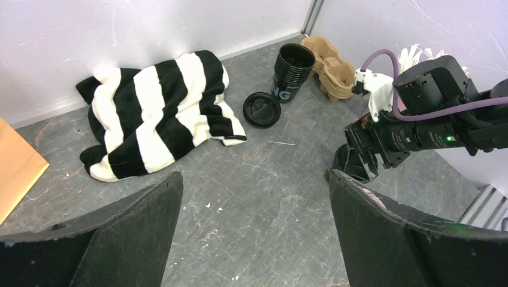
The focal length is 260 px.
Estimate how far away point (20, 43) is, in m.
0.451
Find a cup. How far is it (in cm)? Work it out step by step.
Location: (292, 68)
Edges: (276, 98), (302, 46)
Size in pixels = √((302 − 276)² + (98 − 46)²) = 58 px
Actual size ≈ 14.1 cm
Depth = focal length × actual size ÷ size in pixels = 260 × 14.1 ÷ 58 = 63.2 cm
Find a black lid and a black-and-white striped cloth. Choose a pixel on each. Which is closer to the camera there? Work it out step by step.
Black lid: pixel (262, 106), depth ≈ 64.9 cm
Black-and-white striped cloth: pixel (159, 110), depth ≈ 53.6 cm
Depths: 53.6 < 64.9
Closer: black-and-white striped cloth
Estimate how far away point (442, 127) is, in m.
0.329
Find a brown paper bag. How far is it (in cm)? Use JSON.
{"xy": [23, 165], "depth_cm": 44.0}
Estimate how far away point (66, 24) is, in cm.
47.3
